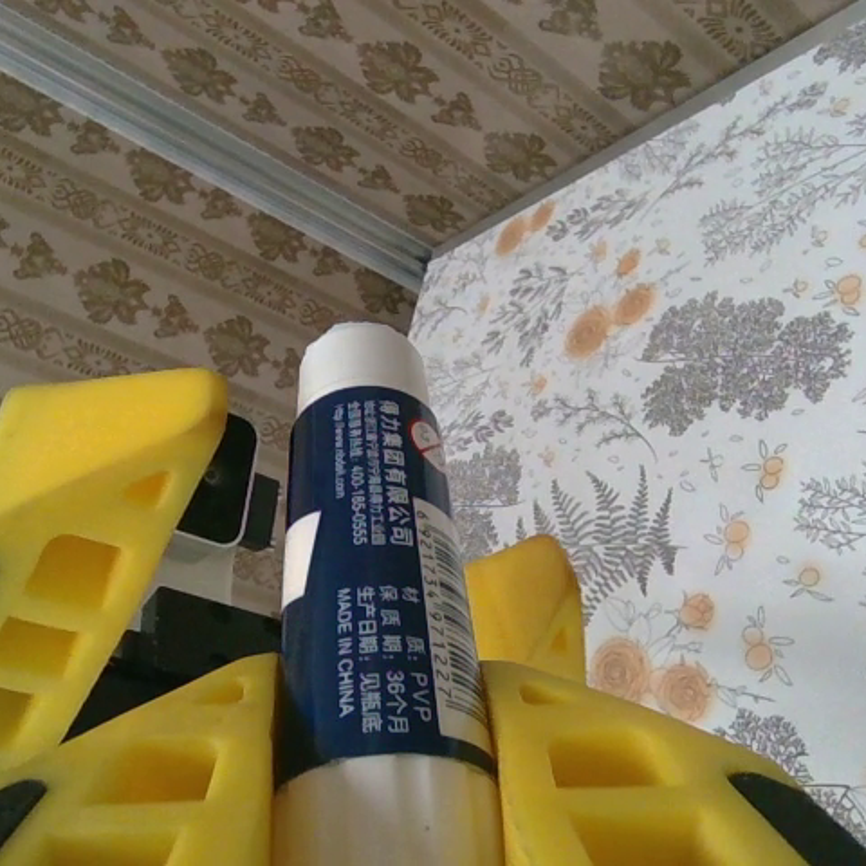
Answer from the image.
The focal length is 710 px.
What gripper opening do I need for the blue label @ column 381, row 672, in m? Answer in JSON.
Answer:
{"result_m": 0.023}
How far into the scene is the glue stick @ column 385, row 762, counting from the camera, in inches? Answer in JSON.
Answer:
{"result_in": 2.7}
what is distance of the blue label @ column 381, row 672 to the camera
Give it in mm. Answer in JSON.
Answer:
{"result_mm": 76}
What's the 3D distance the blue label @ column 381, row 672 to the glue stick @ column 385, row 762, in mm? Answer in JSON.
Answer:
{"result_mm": 9}
